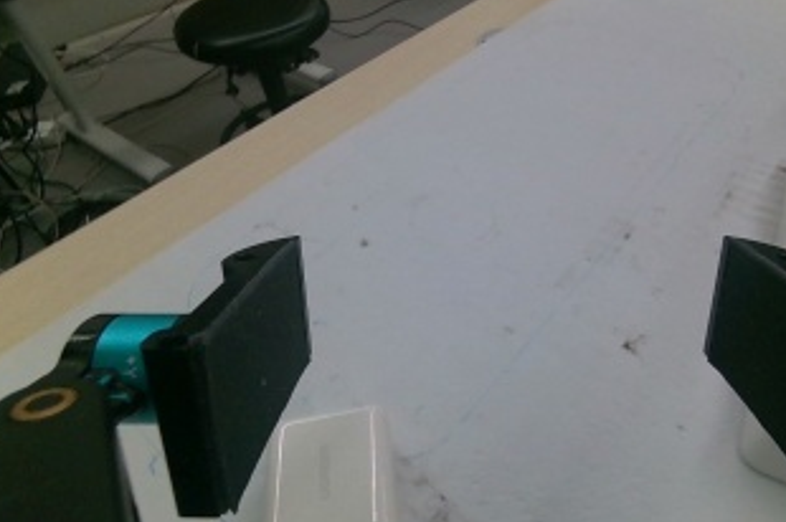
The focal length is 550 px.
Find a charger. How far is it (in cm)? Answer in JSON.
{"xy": [330, 502], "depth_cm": 19.3}
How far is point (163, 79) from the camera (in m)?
1.87
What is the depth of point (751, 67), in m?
0.43
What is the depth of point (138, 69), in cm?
192.5
